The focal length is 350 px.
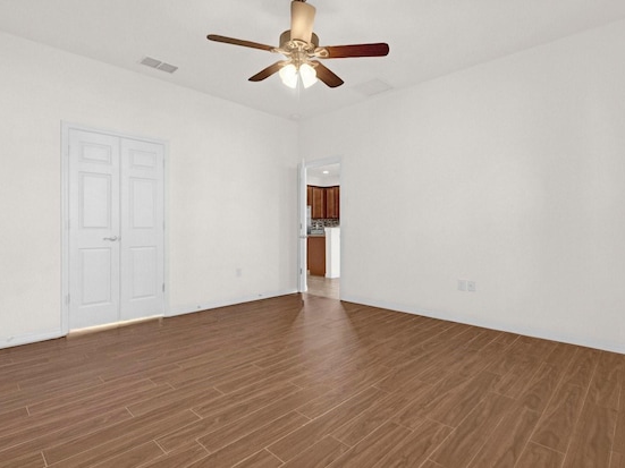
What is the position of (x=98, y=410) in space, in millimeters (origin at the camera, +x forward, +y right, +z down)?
(2250, -1363, 1127)

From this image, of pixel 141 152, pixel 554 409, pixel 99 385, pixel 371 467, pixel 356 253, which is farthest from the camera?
pixel 356 253

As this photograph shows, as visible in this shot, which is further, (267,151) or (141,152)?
(267,151)

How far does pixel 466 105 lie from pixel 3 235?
204 inches

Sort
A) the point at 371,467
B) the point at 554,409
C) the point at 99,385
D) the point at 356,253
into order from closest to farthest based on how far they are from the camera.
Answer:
the point at 371,467 < the point at 554,409 < the point at 99,385 < the point at 356,253

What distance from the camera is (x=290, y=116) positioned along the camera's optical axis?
5.91 metres

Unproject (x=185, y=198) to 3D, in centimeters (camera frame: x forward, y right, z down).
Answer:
(483, -175, -48)

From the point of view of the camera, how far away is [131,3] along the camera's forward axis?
120 inches

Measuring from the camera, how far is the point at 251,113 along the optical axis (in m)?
5.55

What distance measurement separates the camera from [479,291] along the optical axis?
4.04 m

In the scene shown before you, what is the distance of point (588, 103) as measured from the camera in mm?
3279

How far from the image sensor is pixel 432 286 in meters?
4.47

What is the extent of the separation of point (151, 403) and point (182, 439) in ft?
1.75

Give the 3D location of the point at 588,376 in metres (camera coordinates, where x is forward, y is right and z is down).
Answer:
(2.62, 2.14, 1.11)

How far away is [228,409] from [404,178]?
364 centimetres

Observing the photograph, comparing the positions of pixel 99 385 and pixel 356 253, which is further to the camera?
pixel 356 253

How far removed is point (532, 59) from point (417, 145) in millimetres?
1513

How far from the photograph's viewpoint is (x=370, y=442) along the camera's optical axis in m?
1.86

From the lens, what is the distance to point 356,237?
211 inches

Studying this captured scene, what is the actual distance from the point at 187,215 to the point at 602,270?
483cm

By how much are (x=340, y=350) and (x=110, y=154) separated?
3.49 m

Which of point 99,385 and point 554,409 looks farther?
point 99,385

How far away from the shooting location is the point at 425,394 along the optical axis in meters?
2.38
